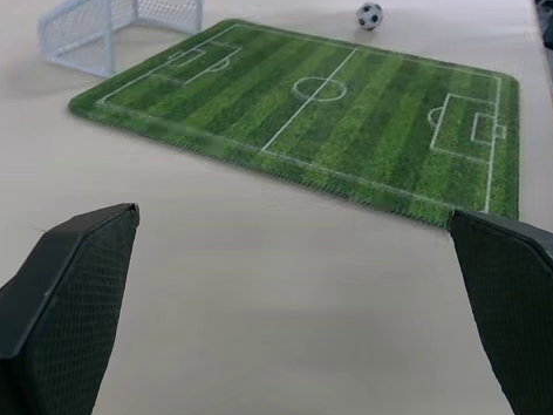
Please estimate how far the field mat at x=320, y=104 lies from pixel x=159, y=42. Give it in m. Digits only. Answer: 0.150
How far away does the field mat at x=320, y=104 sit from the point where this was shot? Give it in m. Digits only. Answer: 0.272
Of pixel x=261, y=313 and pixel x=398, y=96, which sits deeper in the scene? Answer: pixel x=398, y=96
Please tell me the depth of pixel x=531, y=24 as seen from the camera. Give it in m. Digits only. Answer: 0.445
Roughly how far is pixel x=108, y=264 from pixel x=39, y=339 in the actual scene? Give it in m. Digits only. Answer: 0.027
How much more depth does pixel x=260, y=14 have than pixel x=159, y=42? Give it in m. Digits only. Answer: 0.070
